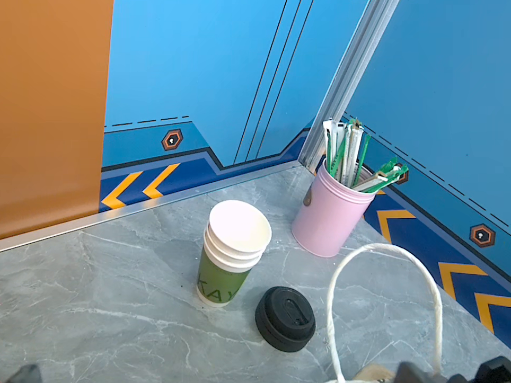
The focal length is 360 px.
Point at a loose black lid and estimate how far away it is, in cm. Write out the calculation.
Position in the image: (284, 319)
Edges: (269, 343), (301, 293)
Size in the image = sqrt((301 - 269)^2 + (343 - 293)^2) = 59 px
Real size: about 8.7 cm
Distance from the camera = focal length * real size / size in the image = 360 * 8.7 / 59 = 53.1 cm
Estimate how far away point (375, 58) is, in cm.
82.2
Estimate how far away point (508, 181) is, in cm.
67.2
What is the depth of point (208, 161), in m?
0.77
